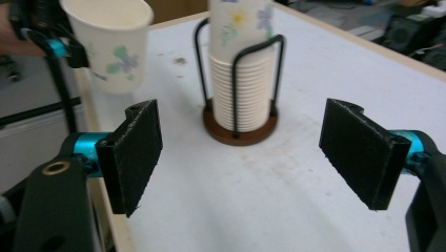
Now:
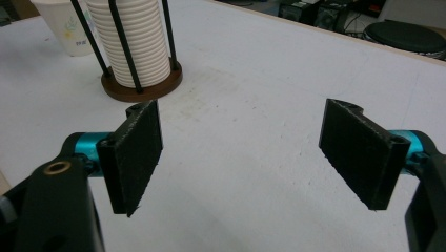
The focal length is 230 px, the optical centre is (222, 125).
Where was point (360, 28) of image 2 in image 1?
out of view
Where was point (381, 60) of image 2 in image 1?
out of view
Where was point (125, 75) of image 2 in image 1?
[226, 118]
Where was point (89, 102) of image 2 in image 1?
[189, 134]
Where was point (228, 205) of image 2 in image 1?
out of view
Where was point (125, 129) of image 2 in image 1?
on the gripper
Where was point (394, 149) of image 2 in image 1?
on the gripper
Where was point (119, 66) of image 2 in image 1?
[222, 110]
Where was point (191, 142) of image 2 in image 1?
[279, 210]
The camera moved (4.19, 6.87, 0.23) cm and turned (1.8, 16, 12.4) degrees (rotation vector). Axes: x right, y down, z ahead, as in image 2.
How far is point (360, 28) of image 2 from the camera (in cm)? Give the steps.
In image 1: out of view, so can't triangulate
Depth by eye: about 176.5 cm
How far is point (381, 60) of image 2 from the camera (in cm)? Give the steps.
In image 1: out of view, so can't triangulate
Depth by eye: about 36.4 cm
